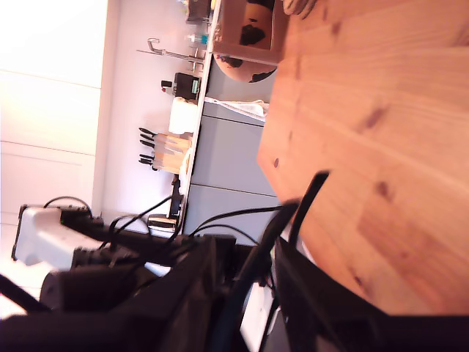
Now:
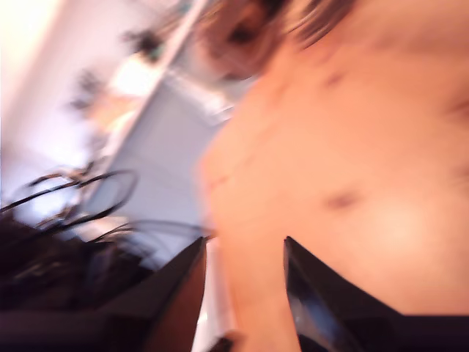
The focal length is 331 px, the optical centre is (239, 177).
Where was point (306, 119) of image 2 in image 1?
[325, 73]
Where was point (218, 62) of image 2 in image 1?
[242, 68]
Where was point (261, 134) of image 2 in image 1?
[294, 107]
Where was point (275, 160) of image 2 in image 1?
[311, 121]
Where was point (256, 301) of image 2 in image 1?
[329, 241]
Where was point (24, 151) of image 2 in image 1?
[118, 214]
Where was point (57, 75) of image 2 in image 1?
[122, 142]
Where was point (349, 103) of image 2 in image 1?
[354, 39]
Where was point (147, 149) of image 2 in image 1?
[214, 175]
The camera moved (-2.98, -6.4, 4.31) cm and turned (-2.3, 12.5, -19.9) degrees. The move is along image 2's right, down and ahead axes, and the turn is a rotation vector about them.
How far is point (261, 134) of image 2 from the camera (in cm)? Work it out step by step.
Same point in image 1: (294, 107)
Lens distortion: small
With the camera's turn undone = (294, 107) rotated by (2.3, -12.5, 19.9) degrees = (245, 105)
Shift in y = 105 - 134 = -29 px
Pixels from centre = 105 - 177 = -72 px
Depth = (focal length * move down - pixels from centre * move ahead) / shift = (331 * (-6.4) - (-72) * 4.31) / (-29) = (-2118.4 - (-310.32)) / (-29) = -1808.08 / (-29) = 62.3 cm
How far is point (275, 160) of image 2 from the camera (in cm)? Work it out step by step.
Same point in image 1: (311, 121)
Lens distortion: small
With the camera's turn undone = (311, 121) rotated by (2.3, -12.5, 19.9) degrees = (256, 124)
Shift in y = 124 - 160 = -36 px
Pixels from centre = 124 - 177 = -53 px
Depth = (focal length * move down - pixels from centre * move ahead) / shift = (331 * (-6.4) - (-53) * 4.31) / (-36) = (-2118.4 - (-228.43)) / (-36) = -1889.97 / (-36) = 52.5 cm
